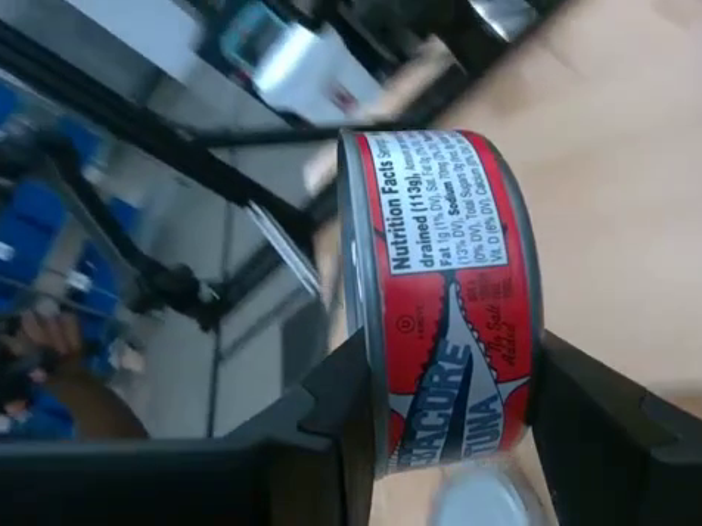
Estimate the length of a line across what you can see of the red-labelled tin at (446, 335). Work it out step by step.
Real size: about 6.9 cm
Edge pixels: (428, 131), (457, 460)
Size in pixels = sqrt((457 - 428)^2 + (460 - 131)^2) = 330 px
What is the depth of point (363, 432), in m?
0.073
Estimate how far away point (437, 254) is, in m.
0.087
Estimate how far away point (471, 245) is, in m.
0.088
